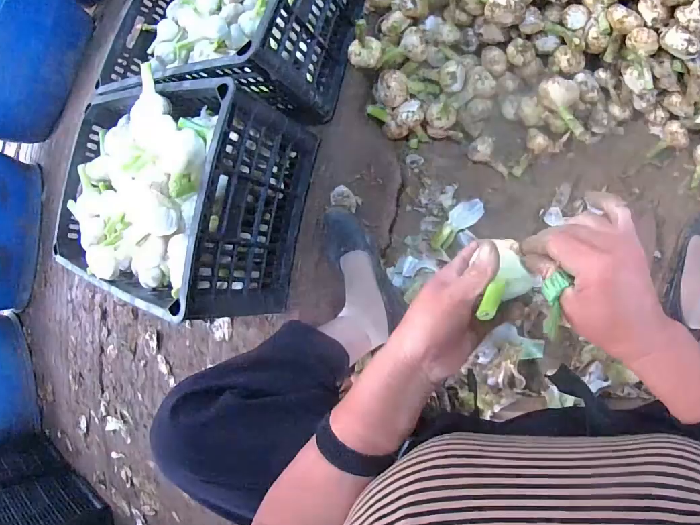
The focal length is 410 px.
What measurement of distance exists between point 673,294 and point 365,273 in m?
0.484

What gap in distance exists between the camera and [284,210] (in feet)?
2.067

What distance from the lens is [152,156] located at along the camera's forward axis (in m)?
0.479

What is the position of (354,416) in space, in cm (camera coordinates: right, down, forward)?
(-0.1, 11.5, 29.5)

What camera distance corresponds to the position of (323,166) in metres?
0.648

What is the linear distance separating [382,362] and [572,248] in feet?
0.518

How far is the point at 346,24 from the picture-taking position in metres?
0.615

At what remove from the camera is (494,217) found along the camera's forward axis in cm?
66.8

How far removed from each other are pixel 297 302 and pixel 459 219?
294 millimetres

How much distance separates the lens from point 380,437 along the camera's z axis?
11.52 inches

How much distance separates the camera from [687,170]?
526mm

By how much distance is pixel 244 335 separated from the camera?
0.691m

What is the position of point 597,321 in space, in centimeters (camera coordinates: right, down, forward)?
(15.5, 3.9, 22.6)

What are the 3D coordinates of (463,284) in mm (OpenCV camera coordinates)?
(81, 16, 289)

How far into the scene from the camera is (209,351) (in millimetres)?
738
